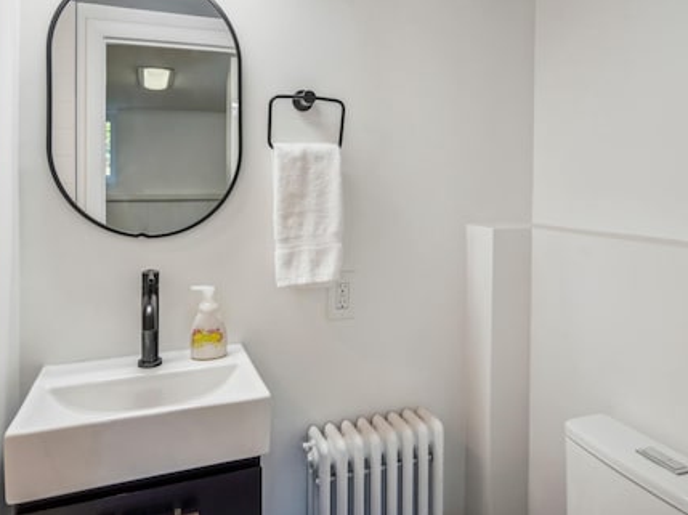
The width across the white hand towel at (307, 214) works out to 0.16 m.
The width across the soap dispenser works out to 0.07 m.
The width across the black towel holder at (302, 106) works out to 0.20 m.
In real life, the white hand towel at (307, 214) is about 0.35 m long.
